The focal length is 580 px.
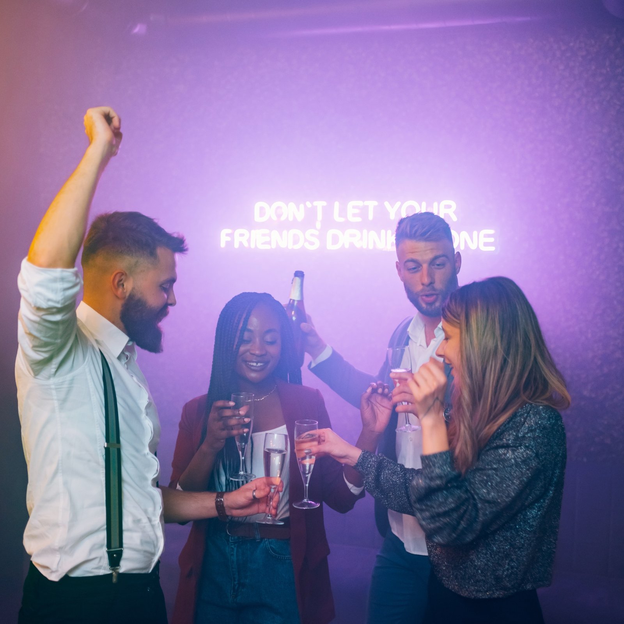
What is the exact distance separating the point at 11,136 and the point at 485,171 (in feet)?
9.63

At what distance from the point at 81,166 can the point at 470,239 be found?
2.93 meters

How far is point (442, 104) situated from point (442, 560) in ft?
10.2

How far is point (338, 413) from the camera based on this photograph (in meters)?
3.98

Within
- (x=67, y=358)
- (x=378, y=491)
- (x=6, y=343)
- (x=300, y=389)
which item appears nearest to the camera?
(x=67, y=358)

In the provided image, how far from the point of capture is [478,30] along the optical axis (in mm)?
3684

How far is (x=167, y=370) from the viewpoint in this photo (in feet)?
13.4

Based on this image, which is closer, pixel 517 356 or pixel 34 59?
pixel 517 356

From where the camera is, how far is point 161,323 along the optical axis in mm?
4012

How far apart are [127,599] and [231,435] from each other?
0.50 metres

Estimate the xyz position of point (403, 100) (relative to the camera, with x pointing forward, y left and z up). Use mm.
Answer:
(3828, -601, 1394)

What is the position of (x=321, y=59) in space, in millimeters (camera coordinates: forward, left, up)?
(3922, -65, 1705)

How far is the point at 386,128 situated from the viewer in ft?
12.7

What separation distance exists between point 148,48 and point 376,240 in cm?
206

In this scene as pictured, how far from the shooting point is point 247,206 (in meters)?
4.00

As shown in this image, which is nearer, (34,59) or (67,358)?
(67,358)

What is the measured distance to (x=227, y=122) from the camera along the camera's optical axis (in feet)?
13.2

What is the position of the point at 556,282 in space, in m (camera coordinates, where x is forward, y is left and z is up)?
(3.63, -1.53, 0.18)

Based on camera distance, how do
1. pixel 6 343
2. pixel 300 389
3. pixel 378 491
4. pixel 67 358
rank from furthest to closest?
pixel 6 343
pixel 300 389
pixel 378 491
pixel 67 358

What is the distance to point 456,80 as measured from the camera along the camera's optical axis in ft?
12.3

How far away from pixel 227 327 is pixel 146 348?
514mm

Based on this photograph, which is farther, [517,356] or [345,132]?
[345,132]

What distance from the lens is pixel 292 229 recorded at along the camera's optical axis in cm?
396
